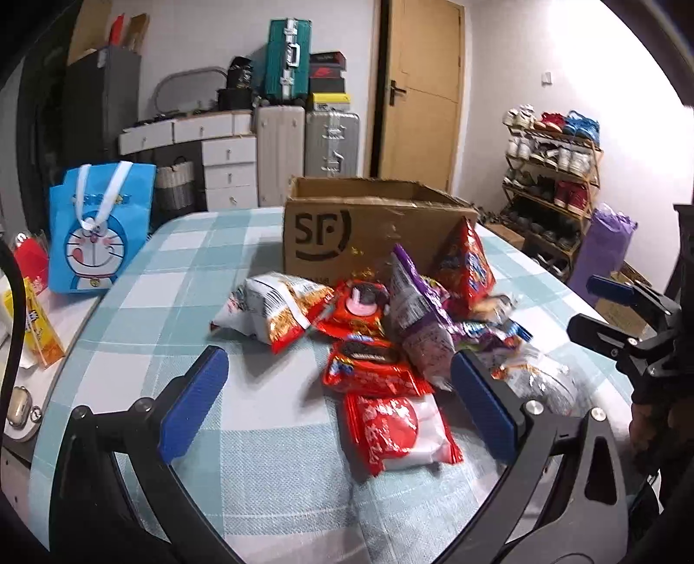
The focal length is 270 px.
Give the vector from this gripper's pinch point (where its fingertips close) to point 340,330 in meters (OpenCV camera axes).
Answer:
(0.000, 0.030, 0.167)

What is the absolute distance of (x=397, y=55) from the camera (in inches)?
89.51

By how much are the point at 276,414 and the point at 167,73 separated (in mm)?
3206

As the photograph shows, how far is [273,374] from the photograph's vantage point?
25.8cm

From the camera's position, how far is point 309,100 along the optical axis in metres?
1.990

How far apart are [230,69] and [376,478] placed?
2477mm

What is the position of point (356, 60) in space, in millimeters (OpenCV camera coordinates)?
(177, -2425, 2362)

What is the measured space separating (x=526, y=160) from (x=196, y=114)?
9.136ft

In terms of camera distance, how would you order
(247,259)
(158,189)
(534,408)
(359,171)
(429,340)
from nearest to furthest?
(534,408), (429,340), (247,259), (158,189), (359,171)

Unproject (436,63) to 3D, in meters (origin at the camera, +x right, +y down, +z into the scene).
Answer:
(1.191, -2.622, 2.429)

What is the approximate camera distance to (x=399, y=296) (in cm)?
28.1

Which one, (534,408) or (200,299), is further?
(200,299)

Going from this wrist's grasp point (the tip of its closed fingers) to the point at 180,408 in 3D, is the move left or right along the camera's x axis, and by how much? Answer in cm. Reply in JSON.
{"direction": "left", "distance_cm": 4.8}

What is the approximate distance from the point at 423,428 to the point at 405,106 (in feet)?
10.657

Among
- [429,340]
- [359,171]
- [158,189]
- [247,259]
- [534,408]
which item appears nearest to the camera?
[534,408]

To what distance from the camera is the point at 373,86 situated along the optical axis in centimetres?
257.0

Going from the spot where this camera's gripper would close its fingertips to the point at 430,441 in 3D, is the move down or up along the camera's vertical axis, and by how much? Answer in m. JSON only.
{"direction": "down", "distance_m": 0.096}

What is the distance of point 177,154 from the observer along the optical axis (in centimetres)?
198.8

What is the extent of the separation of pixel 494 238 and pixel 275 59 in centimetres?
214.7

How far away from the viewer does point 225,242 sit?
51.9cm

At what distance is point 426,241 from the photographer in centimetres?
34.0

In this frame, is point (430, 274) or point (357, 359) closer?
point (357, 359)

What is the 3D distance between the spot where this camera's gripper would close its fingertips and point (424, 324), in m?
0.110

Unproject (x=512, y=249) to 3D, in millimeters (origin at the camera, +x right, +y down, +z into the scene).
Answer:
(456, -63, 605)

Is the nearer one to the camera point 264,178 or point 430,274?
point 430,274

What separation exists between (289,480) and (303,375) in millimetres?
115

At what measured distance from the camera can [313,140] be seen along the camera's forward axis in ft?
6.550
